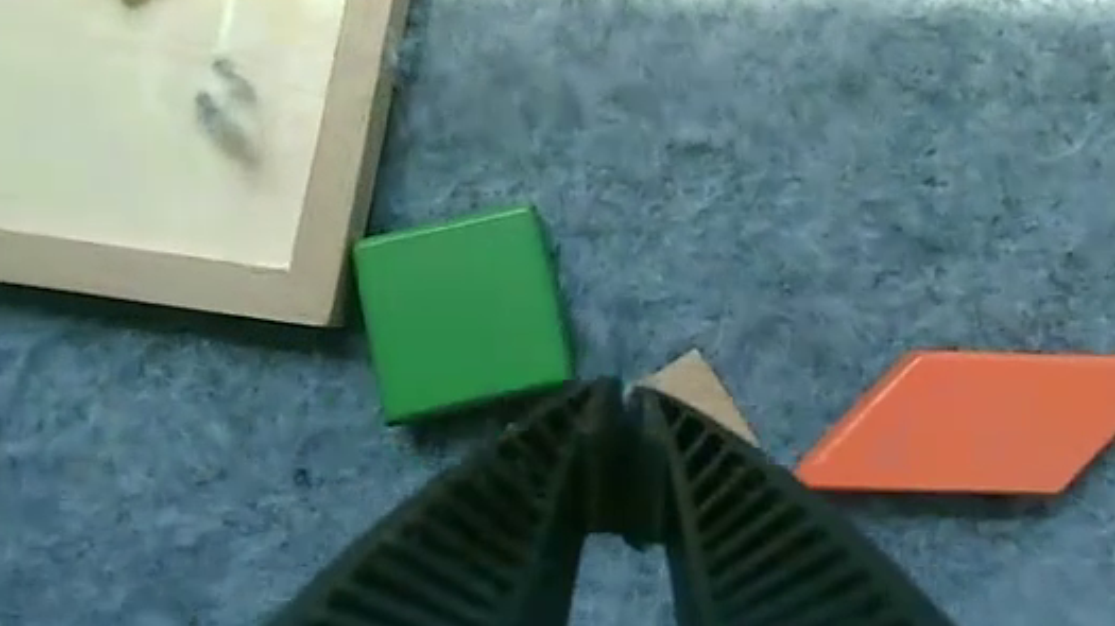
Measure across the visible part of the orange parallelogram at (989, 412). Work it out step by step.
Physical span ≈ 2.5 cm
Opposite edges: (989, 351), (989, 493)
Apparent span = 493 - 351 = 142 px
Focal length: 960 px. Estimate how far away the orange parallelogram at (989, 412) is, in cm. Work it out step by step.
Distance from the camera = focal length × physical span / apparent span = 960 × 2.5 / 142 = 16.9 cm
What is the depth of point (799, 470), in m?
0.174
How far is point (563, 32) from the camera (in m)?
0.191
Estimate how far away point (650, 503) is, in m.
0.115
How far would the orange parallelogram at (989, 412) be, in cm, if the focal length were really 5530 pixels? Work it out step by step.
Distance from the camera = focal length × physical span / apparent span = 5530 × 2.5 / 142 = 97.4 cm
